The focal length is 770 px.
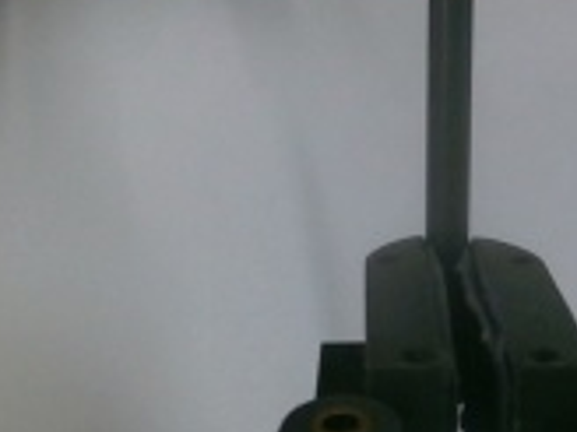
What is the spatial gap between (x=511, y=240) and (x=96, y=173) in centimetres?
13.5

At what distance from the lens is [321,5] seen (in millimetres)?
289

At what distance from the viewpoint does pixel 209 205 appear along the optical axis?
0.777 feet

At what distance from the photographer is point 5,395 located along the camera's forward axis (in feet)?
0.684

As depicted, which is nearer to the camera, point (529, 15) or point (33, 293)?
point (33, 293)

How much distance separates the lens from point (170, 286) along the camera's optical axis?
0.220m

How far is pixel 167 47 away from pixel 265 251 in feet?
0.356

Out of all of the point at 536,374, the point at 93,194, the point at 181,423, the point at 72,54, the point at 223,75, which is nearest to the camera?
the point at 536,374

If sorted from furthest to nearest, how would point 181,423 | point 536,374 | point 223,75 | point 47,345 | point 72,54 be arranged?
point 72,54 → point 223,75 → point 47,345 → point 181,423 → point 536,374

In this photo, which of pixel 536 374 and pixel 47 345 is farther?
pixel 47 345

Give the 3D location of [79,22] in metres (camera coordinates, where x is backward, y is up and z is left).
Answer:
(-0.315, 0.075, 0.081)

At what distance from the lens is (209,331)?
20.7 cm

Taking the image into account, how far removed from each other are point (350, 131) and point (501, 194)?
54 mm

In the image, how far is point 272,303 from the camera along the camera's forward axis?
0.683 feet

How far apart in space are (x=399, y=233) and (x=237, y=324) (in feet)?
0.168

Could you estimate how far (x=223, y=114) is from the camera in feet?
0.859

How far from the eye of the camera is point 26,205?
25.4cm

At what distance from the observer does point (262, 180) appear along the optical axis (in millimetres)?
238

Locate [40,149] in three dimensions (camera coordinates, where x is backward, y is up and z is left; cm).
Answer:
(-27.0, 2.2, 8.2)

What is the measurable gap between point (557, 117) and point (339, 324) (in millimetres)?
95

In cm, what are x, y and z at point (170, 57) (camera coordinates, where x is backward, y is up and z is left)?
(-28.7, 5.7, 4.2)

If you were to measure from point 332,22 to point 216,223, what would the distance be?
9.5cm

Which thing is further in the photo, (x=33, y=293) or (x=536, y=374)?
(x=33, y=293)
